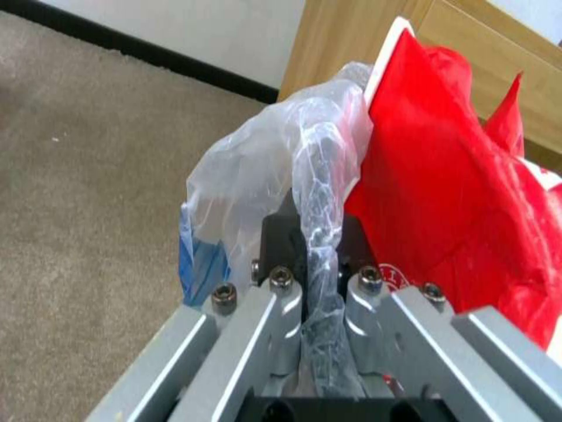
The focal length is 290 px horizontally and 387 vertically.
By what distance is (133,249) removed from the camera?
56.0 cm

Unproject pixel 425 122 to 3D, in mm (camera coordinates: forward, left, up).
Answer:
(144, -74, 35)

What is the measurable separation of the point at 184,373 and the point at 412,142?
13.7cm

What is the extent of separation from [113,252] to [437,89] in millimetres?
573

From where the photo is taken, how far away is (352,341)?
9.6cm

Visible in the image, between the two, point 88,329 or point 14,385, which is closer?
point 14,385

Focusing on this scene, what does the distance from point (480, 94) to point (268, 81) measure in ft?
2.51

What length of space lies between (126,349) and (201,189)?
1.296 feet

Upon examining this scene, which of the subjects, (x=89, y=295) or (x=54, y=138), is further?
(x=54, y=138)

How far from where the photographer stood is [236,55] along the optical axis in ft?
3.28

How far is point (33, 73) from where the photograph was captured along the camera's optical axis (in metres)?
0.72

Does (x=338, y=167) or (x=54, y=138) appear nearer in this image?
(x=338, y=167)

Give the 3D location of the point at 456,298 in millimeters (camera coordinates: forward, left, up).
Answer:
(162, -101, -36)

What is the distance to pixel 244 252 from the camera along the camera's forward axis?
6.26 inches

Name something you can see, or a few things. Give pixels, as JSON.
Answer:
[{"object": "clear bluish crinkled liner", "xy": [317, 193]}]

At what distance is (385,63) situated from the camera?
14.2 centimetres

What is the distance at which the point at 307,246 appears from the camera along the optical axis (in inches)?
4.23

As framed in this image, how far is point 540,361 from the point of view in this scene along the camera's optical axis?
67 millimetres
